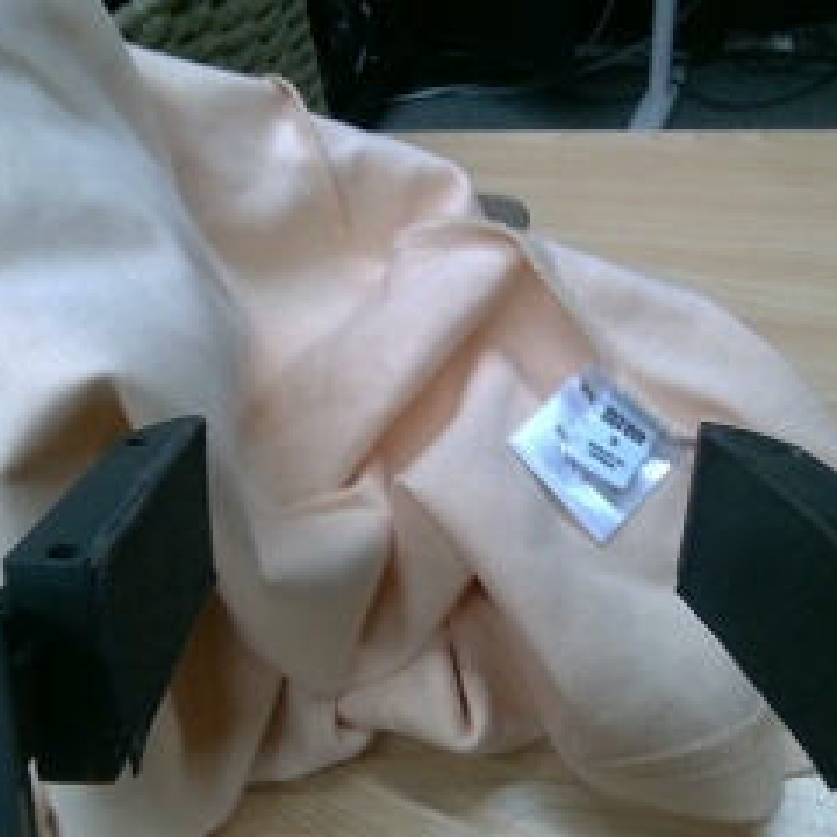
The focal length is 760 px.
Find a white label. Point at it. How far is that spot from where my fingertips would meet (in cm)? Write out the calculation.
Where the fingertips would meet: at (438, 462), depth ≈ 11.2 cm
White label: at (594, 448), depth ≈ 17.1 cm
Ahead = object depth − fingertip depth = 17.1 − 11.2 = 5.9 cm
Right of the fingertips ≈ 4.0 cm
Down from the fingertips ≈ 0.0 cm
Straight-line distance = √(ahead² + right² + down²) = √(5.9² + 4.0² + 0.0²) = 7.1 cm
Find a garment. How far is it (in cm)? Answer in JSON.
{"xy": [176, 252], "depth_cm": 14.1}
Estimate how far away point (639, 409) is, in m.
0.17
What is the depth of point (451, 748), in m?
0.17
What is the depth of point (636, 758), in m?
0.15
